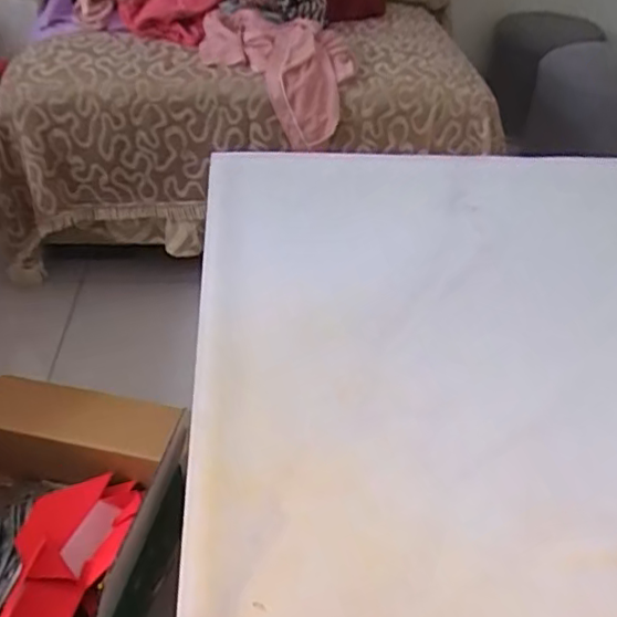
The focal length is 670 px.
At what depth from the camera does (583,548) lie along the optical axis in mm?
398

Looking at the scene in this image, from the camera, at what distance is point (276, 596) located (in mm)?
357

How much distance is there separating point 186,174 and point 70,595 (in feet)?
2.518

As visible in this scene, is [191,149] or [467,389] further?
[191,149]

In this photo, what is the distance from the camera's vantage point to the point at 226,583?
1.177 feet

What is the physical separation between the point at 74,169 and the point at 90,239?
144 millimetres

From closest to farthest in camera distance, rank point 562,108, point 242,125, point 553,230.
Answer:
point 553,230
point 242,125
point 562,108

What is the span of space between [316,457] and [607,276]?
0.367 m

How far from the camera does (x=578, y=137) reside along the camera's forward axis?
161.2cm

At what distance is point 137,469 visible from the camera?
0.861 metres

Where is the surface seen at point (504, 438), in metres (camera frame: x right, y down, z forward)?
(0.137, 0.090, 0.466)

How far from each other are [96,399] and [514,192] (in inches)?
26.18

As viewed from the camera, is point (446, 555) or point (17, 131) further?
point (17, 131)

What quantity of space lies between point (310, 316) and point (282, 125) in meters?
0.674

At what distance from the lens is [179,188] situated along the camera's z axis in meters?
1.276

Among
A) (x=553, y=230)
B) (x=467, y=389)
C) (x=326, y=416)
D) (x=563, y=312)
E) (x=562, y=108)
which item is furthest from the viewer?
(x=562, y=108)

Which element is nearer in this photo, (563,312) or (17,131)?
(563,312)

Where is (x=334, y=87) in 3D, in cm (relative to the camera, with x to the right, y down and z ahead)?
(4.3, -36.3, 110.7)

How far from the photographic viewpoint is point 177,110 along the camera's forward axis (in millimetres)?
1200

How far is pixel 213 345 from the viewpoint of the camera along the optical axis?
51.7cm

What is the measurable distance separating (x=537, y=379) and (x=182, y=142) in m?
0.835

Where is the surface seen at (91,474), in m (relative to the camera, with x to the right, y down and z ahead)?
(-0.289, 0.221, 0.887)

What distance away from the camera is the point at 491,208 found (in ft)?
2.447
